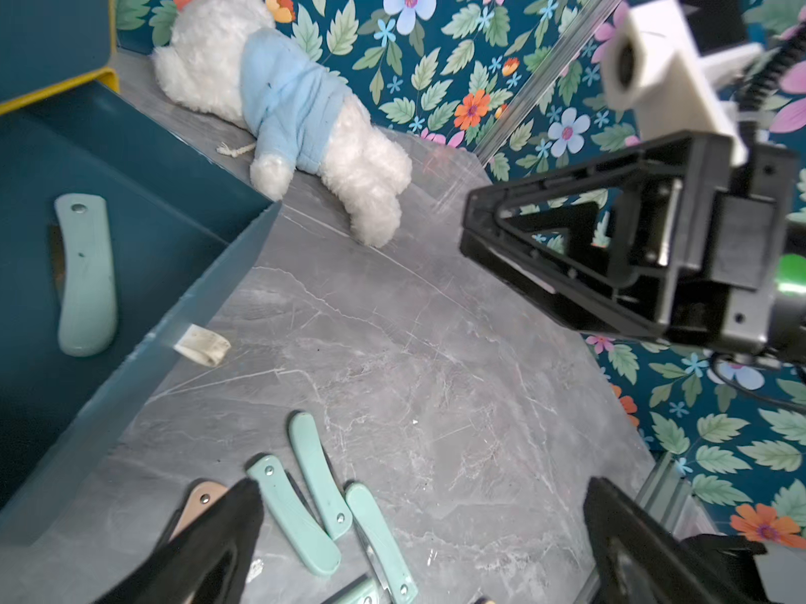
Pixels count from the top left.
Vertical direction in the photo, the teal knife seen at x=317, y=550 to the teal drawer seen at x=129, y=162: up.
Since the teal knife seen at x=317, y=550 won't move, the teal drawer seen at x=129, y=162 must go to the right in the image to meet it.
